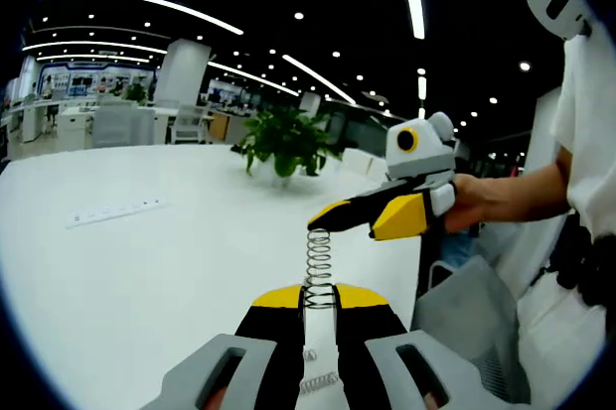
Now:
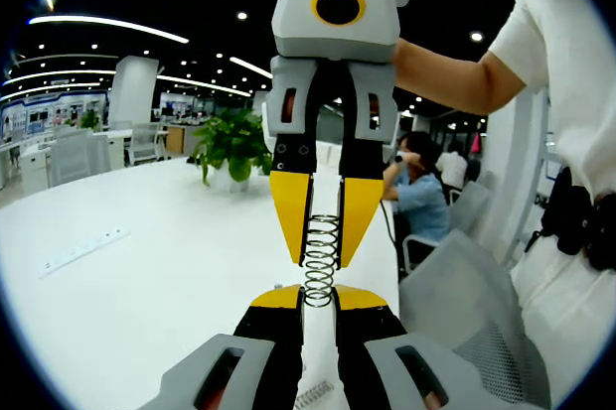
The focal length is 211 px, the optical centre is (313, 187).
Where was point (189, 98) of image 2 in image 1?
[237, 89]
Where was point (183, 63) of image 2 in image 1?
[235, 53]
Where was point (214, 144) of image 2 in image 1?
[263, 137]
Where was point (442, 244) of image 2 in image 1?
[462, 268]
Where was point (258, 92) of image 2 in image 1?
[307, 93]
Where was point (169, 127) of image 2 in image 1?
[214, 113]
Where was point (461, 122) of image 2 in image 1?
[501, 153]
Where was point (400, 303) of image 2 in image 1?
[414, 316]
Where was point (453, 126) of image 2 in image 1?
[493, 156]
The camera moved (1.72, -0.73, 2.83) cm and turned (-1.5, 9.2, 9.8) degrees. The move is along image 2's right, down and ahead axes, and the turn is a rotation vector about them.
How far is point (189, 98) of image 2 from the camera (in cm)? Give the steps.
Same point in image 1: (237, 89)
Lens distortion: too large to triangulate
Estimated depth: about 526.7 cm
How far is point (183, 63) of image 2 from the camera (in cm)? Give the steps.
Same point in image 1: (235, 53)
Lens distortion: too large to triangulate
Estimated depth: about 428.8 cm
